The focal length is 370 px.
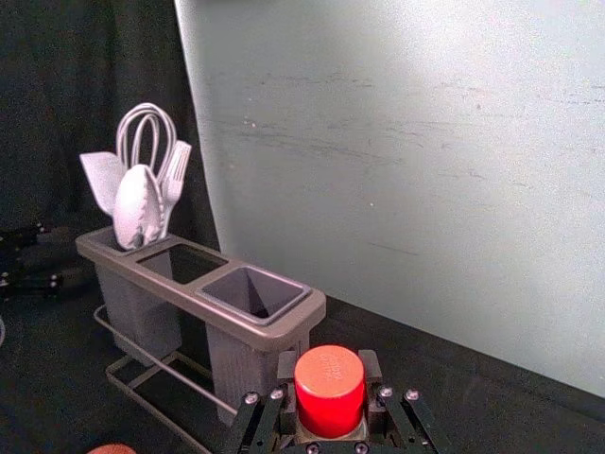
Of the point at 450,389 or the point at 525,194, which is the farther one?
the point at 525,194

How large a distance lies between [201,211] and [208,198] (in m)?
0.040

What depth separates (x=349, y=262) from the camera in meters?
0.878

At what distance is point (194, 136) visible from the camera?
949 mm

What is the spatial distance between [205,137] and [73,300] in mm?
601

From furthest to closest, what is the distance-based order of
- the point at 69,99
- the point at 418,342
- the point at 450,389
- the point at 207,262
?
the point at 69,99, the point at 418,342, the point at 450,389, the point at 207,262

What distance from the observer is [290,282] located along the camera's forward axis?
0.849 feet

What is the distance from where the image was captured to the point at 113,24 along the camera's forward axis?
0.779m

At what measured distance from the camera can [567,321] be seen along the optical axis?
64.5cm

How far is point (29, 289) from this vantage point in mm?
394

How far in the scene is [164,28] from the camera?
2.702 ft

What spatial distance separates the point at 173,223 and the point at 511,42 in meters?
0.819

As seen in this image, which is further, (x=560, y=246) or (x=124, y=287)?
(x=560, y=246)

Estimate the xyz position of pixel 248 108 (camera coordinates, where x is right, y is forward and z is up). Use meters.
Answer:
(-0.128, 0.884, 0.284)

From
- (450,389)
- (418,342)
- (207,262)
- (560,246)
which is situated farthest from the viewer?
(560,246)

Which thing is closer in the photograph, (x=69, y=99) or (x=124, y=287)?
(x=124, y=287)

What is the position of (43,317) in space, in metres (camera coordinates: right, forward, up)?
(-0.339, 0.483, -0.117)

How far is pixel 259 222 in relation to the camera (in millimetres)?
1007

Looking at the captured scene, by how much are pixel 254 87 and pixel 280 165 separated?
18.7 cm

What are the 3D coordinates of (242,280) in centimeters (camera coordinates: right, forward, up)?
(-4.5, 28.0, -4.0)

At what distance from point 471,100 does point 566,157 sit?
167mm

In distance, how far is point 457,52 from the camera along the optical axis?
0.593m

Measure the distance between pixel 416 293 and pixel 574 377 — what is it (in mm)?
310
